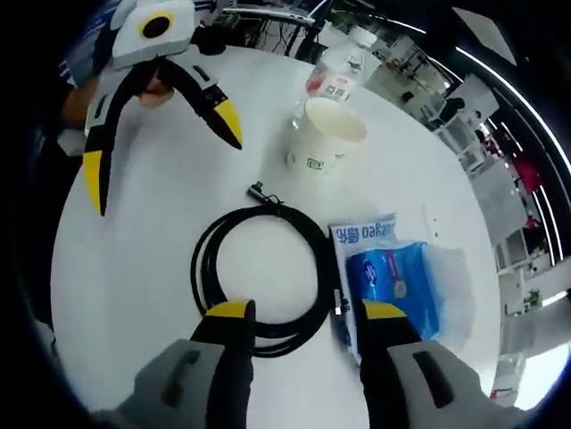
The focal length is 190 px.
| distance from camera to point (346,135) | 17 centimetres |
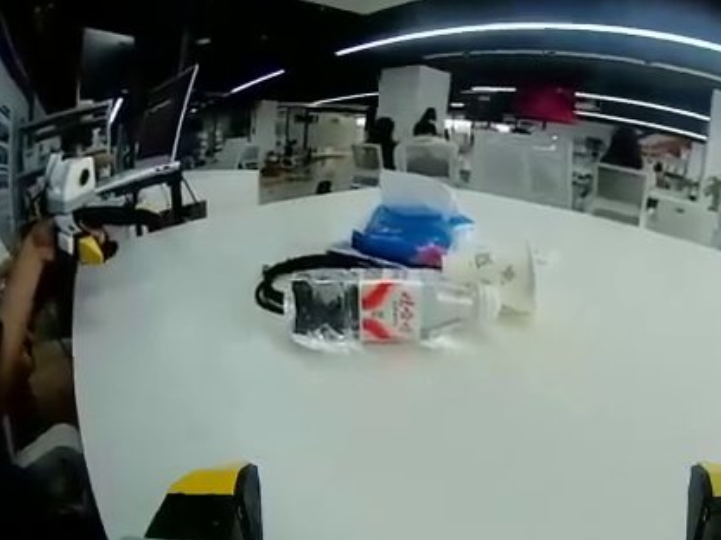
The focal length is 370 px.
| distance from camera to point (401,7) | 340 centimetres |
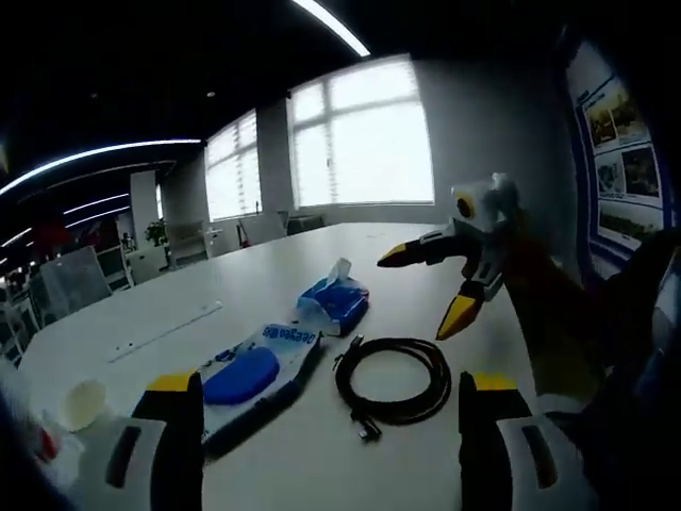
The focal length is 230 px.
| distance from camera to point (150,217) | 416 centimetres |
